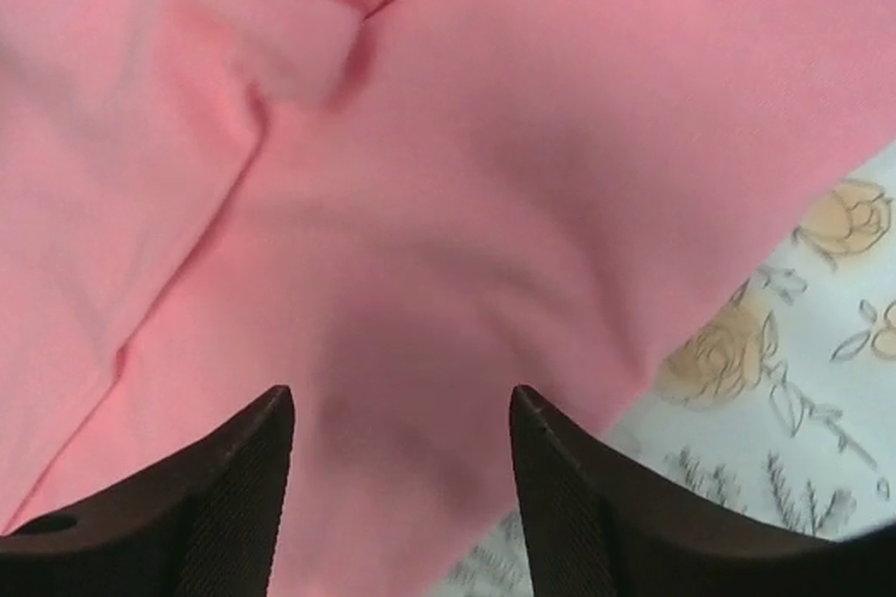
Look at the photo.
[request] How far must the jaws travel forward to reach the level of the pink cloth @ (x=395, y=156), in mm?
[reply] approx. 49 millimeters
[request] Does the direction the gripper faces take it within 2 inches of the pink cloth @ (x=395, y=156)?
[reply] yes
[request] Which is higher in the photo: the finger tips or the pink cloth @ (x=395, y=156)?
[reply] the pink cloth @ (x=395, y=156)
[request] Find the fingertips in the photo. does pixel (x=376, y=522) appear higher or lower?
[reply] lower
